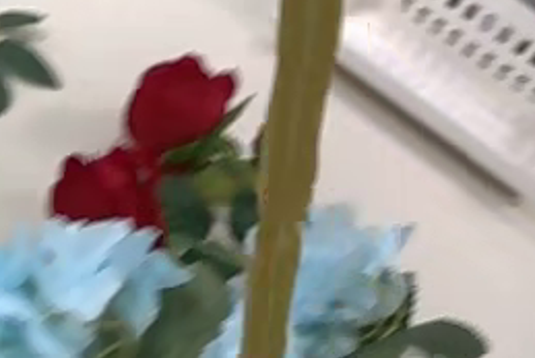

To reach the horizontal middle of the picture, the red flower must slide right.
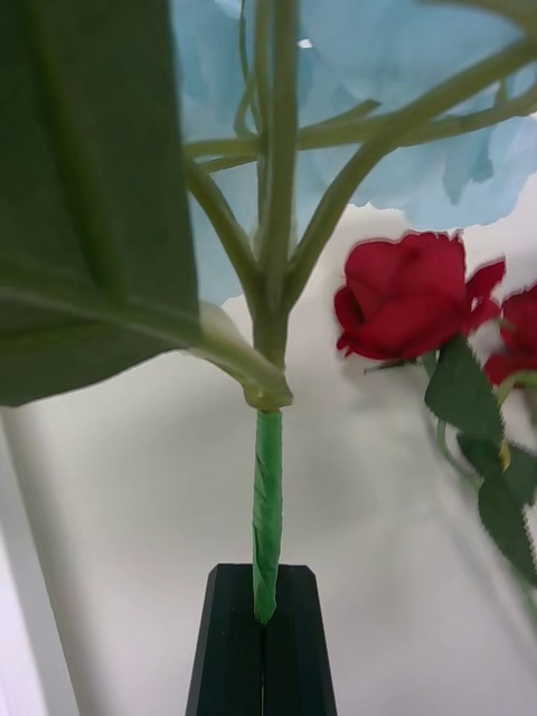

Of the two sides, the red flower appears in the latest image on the right.
